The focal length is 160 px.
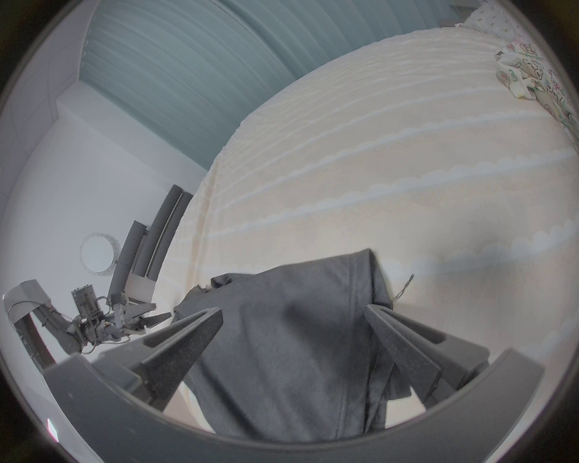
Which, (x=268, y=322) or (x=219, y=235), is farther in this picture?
(x=219, y=235)

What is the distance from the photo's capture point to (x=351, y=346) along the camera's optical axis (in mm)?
86

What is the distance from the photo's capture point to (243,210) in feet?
0.959

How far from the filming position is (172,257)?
0.499 m

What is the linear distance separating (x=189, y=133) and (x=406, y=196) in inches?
86.81

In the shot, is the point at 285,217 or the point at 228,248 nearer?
the point at 285,217

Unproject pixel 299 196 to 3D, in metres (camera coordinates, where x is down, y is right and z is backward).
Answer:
(-0.048, 0.014, -0.209)

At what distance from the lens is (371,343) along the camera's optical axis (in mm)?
81

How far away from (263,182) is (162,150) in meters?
2.228

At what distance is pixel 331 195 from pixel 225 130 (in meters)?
1.843

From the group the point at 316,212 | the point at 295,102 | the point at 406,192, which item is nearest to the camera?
the point at 406,192

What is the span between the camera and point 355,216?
0.473 feet

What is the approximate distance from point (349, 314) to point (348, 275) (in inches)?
1.18

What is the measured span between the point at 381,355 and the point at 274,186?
257 millimetres

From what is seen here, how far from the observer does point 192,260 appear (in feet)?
1.071

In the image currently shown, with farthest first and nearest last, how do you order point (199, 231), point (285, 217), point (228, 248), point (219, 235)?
point (199, 231) → point (219, 235) → point (228, 248) → point (285, 217)

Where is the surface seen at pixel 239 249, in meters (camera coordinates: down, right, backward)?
(0.028, -0.080, -0.243)

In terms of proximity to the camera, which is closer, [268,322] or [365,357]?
[365,357]

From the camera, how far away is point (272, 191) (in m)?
0.257

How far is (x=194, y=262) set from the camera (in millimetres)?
323

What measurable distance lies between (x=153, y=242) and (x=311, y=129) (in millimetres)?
2029

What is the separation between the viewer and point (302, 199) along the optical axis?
0.203 m

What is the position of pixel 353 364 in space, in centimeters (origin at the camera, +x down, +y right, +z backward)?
(8.7, 4.2, -7.9)
